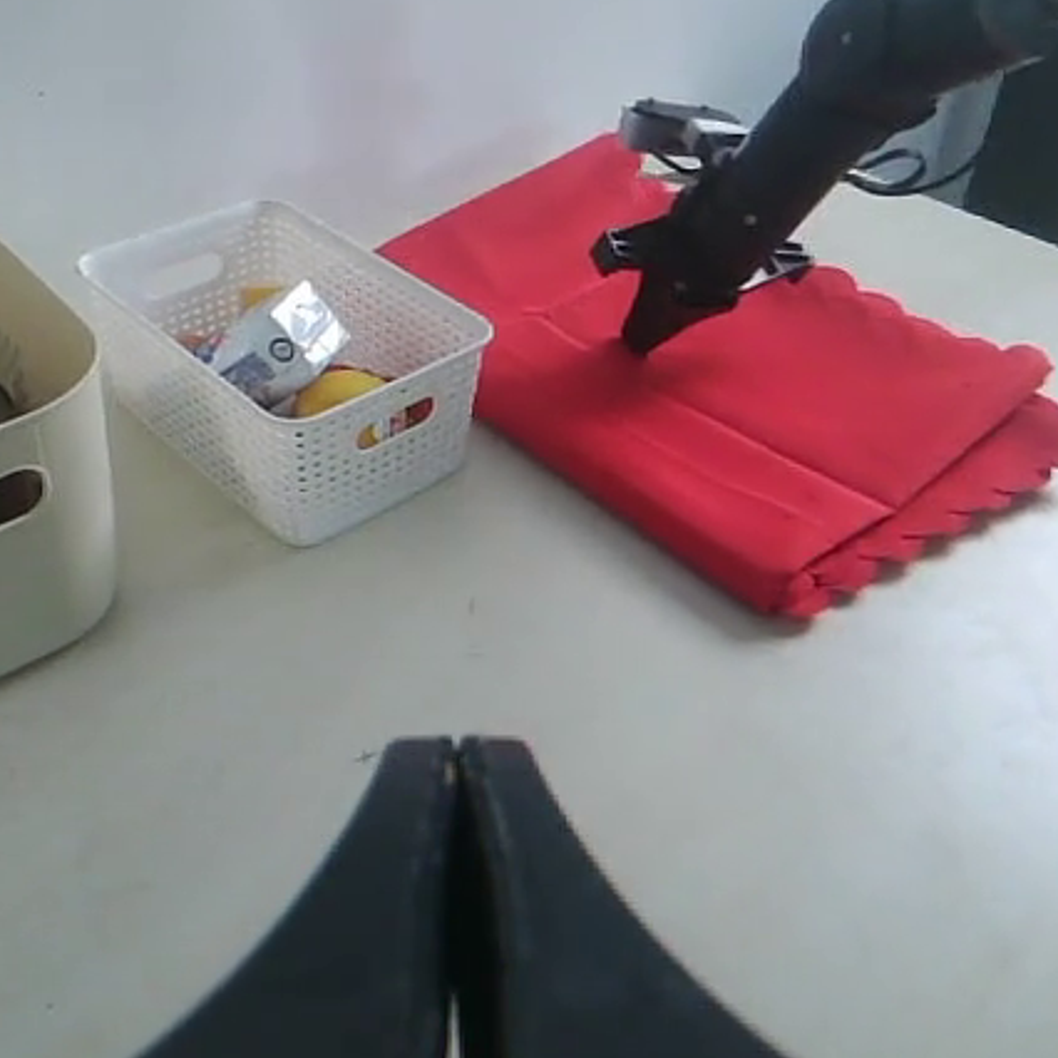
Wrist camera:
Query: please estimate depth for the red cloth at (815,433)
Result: approx. 72.8 centimeters
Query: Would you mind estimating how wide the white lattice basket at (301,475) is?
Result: approx. 16.6 centimeters
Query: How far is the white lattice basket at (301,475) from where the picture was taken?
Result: approx. 61.3 centimeters
